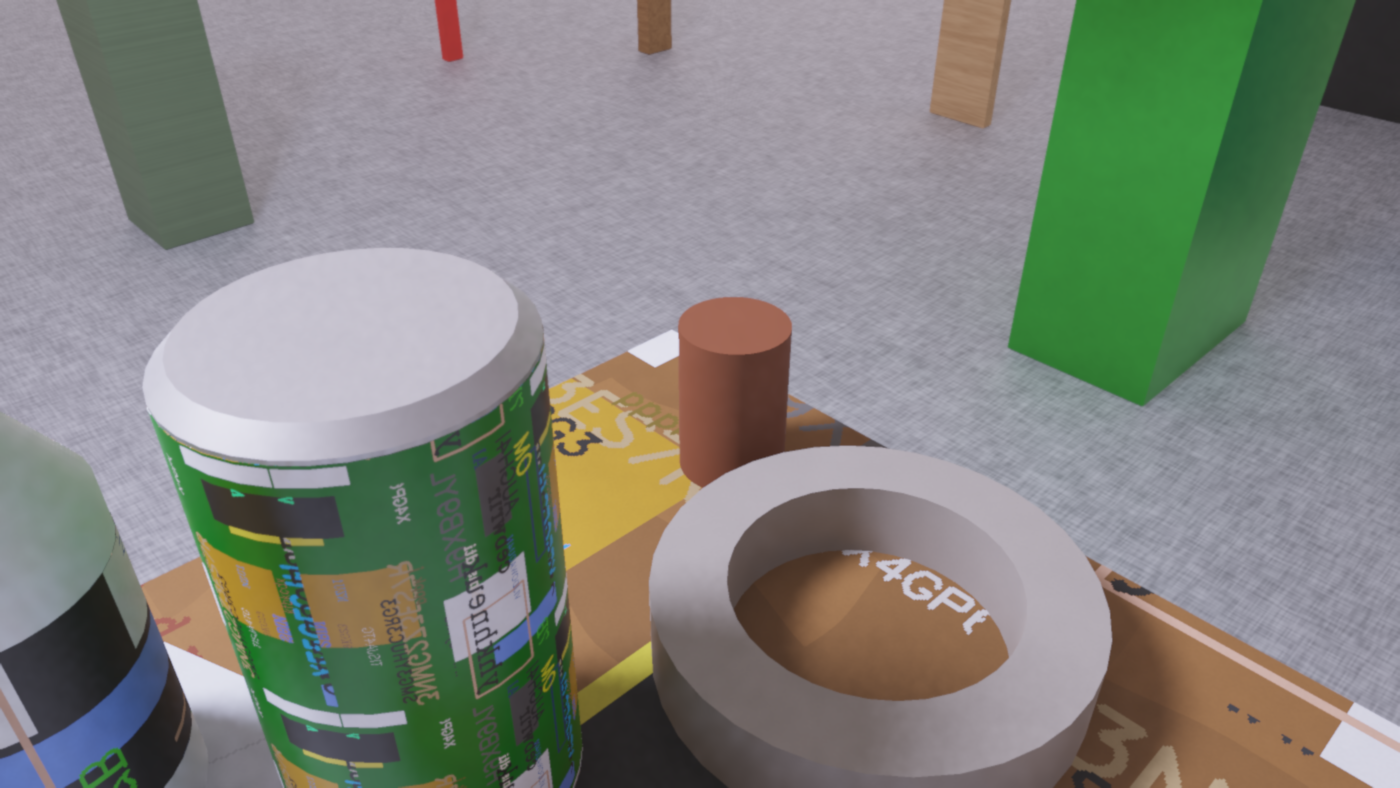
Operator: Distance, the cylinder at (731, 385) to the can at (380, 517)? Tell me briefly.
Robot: roughly 6in
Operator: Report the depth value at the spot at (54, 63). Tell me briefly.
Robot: 123in or so.
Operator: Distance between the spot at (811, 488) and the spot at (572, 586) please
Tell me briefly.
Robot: 3in or so.
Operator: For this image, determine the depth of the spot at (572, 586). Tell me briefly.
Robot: I'd say 12in.
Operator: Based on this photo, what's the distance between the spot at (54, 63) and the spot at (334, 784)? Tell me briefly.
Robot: Close to 143in.
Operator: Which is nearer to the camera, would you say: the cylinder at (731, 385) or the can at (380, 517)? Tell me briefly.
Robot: Looks like the can.
